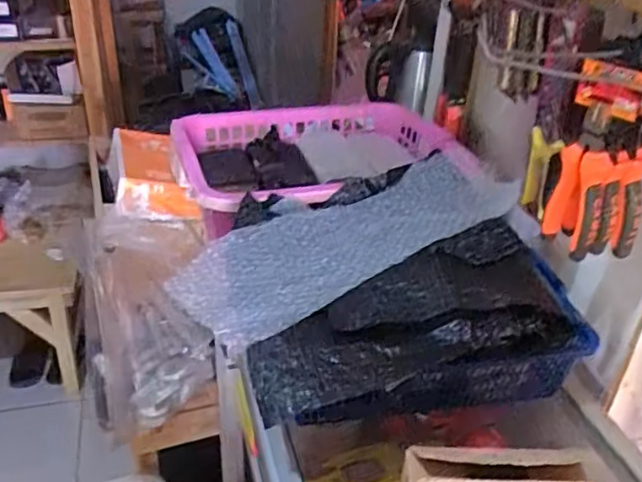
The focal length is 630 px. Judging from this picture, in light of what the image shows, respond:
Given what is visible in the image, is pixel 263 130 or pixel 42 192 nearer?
pixel 263 130

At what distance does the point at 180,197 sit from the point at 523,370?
2.110 ft

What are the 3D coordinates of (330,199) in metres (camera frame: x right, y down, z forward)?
(0.012, -0.053, 0.790)

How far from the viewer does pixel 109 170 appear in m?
1.239

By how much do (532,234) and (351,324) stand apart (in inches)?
12.35

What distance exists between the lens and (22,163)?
2515 millimetres

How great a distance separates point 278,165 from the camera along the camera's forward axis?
0.999 meters

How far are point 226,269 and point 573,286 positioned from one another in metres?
0.456

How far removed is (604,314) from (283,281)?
39.6 cm

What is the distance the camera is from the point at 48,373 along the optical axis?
6.882 ft

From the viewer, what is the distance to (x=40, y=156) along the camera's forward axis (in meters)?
2.506

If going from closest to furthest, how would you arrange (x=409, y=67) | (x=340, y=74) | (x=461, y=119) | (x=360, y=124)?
(x=461, y=119) < (x=360, y=124) < (x=409, y=67) < (x=340, y=74)

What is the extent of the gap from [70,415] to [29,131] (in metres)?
0.939

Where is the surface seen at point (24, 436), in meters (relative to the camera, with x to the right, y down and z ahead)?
(-0.979, 0.648, 2.068)

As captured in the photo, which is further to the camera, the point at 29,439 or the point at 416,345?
the point at 29,439

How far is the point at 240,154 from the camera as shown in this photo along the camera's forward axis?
3.424ft

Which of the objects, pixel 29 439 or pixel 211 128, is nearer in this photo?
pixel 211 128

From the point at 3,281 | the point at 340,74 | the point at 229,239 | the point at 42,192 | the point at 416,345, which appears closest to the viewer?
the point at 416,345

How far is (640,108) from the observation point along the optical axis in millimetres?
541

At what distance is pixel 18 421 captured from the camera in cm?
205.9

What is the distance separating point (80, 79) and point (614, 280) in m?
1.907

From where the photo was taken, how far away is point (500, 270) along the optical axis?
637mm

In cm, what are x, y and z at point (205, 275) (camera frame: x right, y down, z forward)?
(-11.9, 3.5, 64.5)
